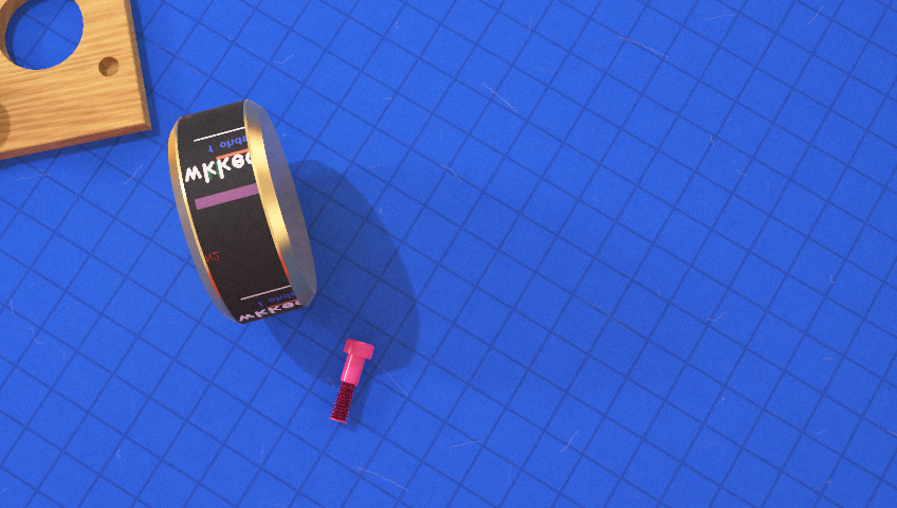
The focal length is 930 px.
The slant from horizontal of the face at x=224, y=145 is 23°.
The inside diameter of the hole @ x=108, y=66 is 0.009 m.
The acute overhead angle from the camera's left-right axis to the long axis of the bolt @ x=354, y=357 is 74°.
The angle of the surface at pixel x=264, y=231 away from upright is 64°.
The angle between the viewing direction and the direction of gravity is 8°.
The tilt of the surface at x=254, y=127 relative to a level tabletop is 55°.
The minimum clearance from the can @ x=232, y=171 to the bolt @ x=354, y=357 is 0.025 m.
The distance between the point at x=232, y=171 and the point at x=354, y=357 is 0.104 m.
